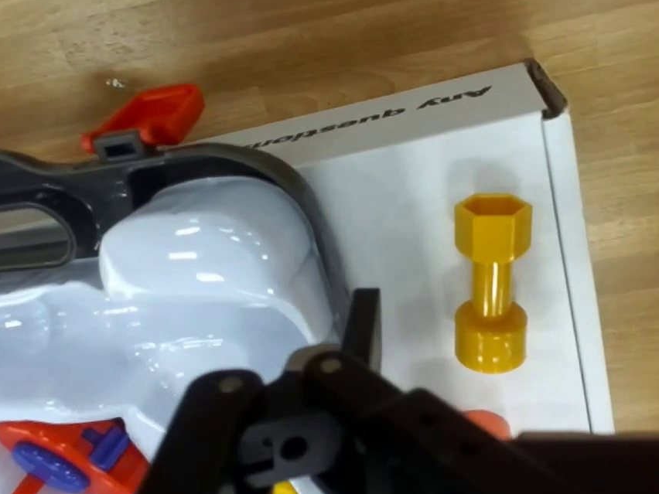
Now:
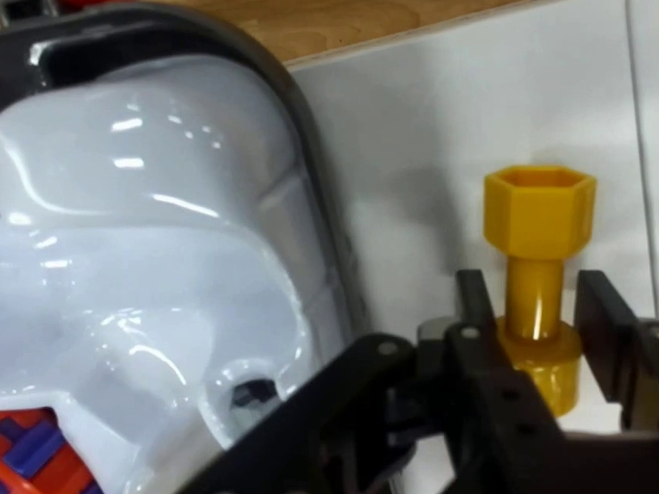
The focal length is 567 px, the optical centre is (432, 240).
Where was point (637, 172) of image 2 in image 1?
[554, 237]
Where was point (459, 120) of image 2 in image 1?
[425, 201]
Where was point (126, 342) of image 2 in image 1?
[175, 365]
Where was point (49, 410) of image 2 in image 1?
[120, 419]
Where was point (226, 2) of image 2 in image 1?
[230, 72]
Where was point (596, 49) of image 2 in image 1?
[521, 155]
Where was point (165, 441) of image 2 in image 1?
hidden
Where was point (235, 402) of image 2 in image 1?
hidden
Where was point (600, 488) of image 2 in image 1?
on the gripper
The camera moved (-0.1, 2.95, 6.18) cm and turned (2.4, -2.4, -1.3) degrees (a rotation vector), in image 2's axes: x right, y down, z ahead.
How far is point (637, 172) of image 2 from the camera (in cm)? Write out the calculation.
Match in image 1: (554, 237)
Lens distortion: small
Without the rotation = (554, 237) rotated by (-2.4, 2.4, 1.3) degrees = (579, 264)
Disparity in y = 264 - 172 = 92 px
Pixels from centre = 264 - 240 = 24 px
Depth = (focal length * move down - pixels from centre * move ahead) / disparity = (567 * 2.95 - 24 * 6.18) / 92 = (1672.65 - 148.32) / 92 = 1524.33 / 92 = 16.6 cm
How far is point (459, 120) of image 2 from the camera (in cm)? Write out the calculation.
Match in image 1: (425, 201)
Lens distortion: small
Without the rotation = (425, 201) rotated by (-2.4, 2.4, 1.3) degrees = (449, 225)
Disparity in y = 225 - 120 = 105 px
Pixels from centre = 225 - 240 = -15 px
Depth = (focal length * move down - pixels from centre * move ahead) / disparity = (567 * 2.95 - (-15) * 6.18) / 105 = (1672.65 - (-92.7)) / 105 = 1765.35 / 105 = 16.8 cm
